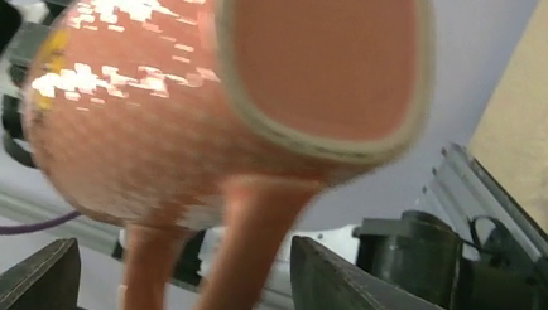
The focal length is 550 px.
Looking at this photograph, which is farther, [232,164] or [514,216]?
[514,216]

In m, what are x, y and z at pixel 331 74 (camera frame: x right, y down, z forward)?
(0.010, -0.015, 0.103)

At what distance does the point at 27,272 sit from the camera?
0.337 feet

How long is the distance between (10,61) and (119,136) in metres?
0.151

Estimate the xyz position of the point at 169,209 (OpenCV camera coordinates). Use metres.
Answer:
(-0.026, 0.013, 0.134)

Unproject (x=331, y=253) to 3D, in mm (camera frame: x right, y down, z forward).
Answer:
(12, 21, 125)

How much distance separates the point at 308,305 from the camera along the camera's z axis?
4.81 inches

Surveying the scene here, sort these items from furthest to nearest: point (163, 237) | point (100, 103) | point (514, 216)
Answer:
point (514, 216) > point (163, 237) > point (100, 103)

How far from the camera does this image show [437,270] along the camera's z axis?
0.452 m

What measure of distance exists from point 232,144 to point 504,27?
0.675m

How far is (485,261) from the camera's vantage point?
58.2cm

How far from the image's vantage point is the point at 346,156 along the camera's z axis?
10.4cm

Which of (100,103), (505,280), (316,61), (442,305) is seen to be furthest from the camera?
(505,280)

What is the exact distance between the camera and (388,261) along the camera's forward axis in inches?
18.21

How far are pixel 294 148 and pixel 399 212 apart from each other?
0.727m

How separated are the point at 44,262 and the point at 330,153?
62 millimetres

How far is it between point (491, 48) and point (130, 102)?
0.669 metres

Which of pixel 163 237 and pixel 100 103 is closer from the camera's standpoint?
pixel 100 103

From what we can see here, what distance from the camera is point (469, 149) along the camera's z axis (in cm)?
72.6

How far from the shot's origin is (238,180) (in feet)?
0.357

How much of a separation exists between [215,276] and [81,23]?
69 millimetres

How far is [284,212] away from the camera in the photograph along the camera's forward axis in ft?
0.365

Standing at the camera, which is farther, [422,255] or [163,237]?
[422,255]
